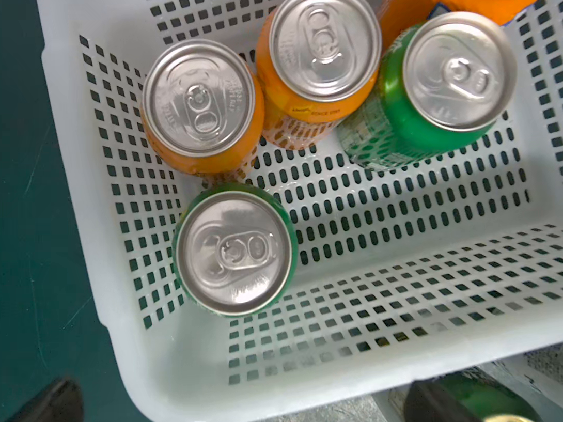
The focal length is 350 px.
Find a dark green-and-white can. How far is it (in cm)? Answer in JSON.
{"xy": [234, 236], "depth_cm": 16.5}
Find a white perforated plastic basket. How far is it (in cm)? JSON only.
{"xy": [550, 234], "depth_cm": 24.3}
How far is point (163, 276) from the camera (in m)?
0.23
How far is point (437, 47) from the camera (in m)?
0.17
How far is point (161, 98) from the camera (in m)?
0.17
